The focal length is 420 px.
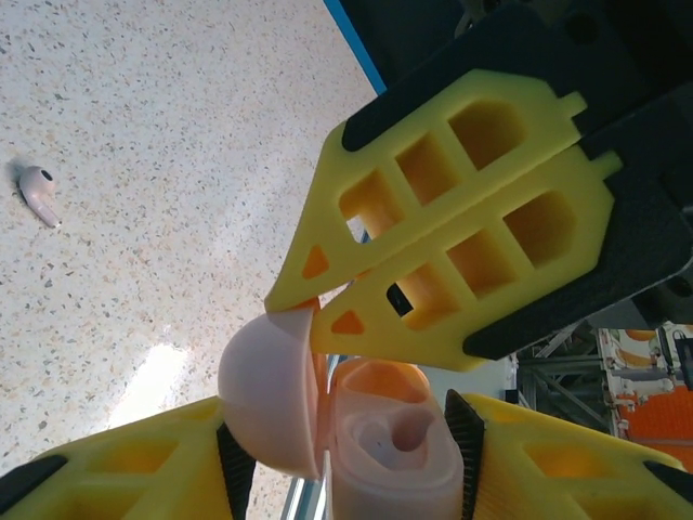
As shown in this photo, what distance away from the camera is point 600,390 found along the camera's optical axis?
3.297m

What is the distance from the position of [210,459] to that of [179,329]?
0.758ft

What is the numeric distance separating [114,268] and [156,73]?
150 millimetres

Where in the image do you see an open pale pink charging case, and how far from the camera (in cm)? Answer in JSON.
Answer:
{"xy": [379, 456], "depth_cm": 6.8}

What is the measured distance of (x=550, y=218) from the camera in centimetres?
7.2

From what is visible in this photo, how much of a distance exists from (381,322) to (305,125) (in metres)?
0.407

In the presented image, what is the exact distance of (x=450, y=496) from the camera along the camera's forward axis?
0.209 ft

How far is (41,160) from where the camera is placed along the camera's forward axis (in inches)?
9.06

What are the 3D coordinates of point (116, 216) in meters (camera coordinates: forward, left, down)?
(0.259, 0.142, -0.027)

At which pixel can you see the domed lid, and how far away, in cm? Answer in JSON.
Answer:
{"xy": [265, 391], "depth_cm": 6.5}

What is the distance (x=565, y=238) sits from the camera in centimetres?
7.0

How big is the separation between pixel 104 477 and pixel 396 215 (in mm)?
61

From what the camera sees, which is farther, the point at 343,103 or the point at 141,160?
the point at 343,103

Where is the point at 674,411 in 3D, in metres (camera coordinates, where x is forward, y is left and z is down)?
(2.504, -1.967, 0.910)

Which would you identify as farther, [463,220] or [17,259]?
[17,259]

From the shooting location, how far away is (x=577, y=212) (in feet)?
0.223

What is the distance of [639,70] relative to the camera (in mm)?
71

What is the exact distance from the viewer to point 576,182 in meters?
0.068
